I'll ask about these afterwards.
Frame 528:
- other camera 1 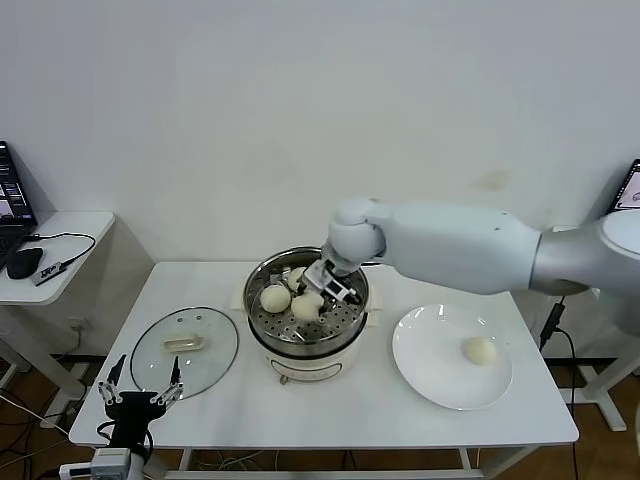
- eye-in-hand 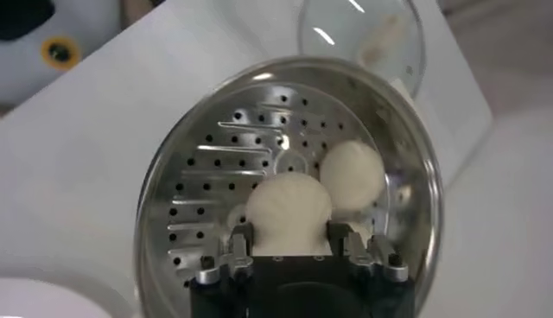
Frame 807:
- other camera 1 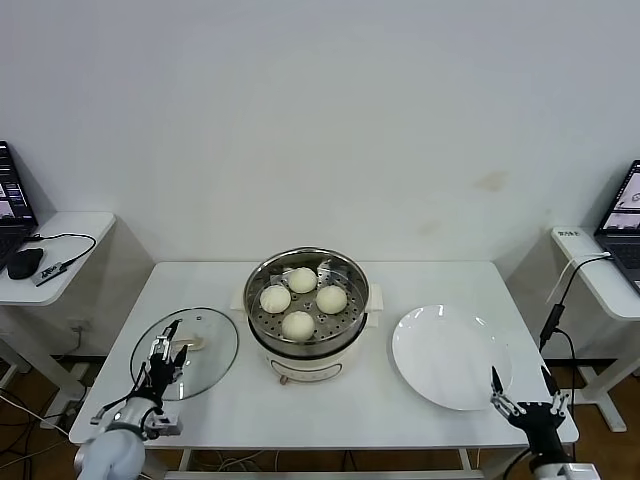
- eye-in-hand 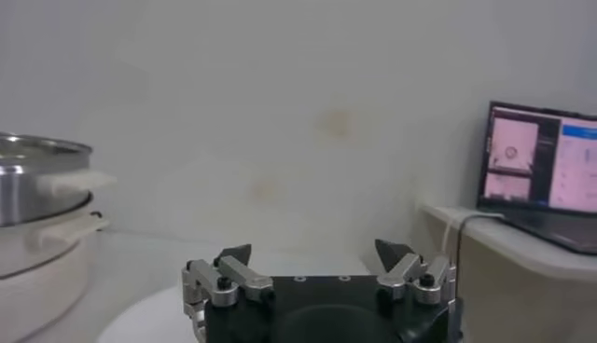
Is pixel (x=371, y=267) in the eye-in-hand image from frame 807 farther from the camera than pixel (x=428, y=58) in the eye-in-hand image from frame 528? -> Yes
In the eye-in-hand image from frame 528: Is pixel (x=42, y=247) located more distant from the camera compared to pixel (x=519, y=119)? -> No
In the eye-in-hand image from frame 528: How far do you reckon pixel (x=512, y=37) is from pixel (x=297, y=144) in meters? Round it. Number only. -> 1.02
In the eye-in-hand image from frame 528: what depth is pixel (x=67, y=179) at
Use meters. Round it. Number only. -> 0.35
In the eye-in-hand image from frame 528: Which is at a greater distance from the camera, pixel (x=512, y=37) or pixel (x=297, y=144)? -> pixel (x=512, y=37)
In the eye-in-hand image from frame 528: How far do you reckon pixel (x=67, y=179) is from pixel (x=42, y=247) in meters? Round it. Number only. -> 0.09
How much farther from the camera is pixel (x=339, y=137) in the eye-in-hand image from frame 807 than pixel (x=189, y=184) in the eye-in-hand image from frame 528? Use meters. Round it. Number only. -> 0.45
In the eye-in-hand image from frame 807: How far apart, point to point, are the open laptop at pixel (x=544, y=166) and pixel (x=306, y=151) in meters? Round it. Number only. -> 0.56
